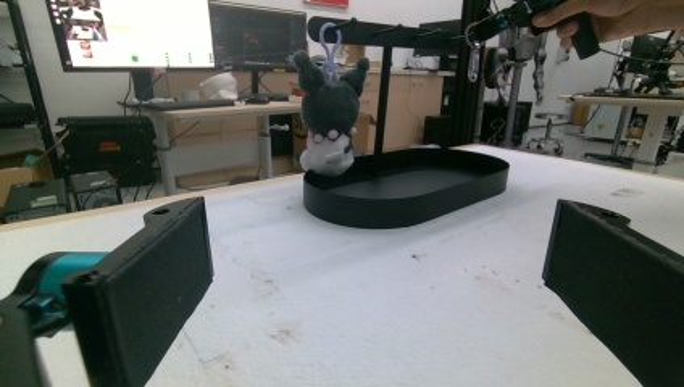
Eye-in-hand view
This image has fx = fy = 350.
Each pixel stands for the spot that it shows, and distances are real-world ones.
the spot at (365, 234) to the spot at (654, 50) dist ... 2.92 meters.
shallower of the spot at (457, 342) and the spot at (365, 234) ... The spot at (457, 342).
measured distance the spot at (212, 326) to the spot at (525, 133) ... 4.05 meters.
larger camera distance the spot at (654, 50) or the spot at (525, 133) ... The spot at (525, 133).
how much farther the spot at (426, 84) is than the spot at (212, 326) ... 3.22 meters.
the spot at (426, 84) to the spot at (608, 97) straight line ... 1.62 meters.
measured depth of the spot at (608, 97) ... 2.09 meters.
